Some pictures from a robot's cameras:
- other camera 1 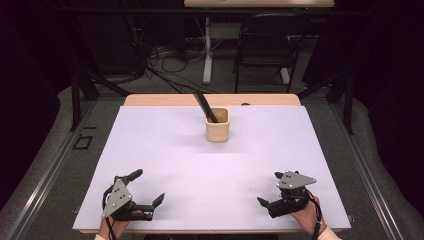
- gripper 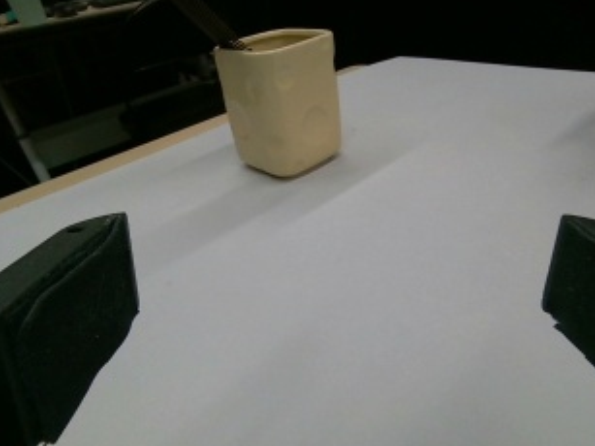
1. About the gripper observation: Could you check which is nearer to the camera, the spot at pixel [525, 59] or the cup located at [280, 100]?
The cup located at [280, 100], by the look of it.
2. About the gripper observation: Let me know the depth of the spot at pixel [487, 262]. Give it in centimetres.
Roughly 25.4 cm from the viewpoint.
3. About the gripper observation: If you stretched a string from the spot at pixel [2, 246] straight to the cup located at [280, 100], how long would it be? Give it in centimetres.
About 25.6 cm apart.
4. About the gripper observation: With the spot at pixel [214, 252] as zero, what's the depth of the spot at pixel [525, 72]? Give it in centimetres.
Roughly 25.8 cm farther from the camera.
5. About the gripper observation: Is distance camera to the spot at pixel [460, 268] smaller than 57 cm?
yep
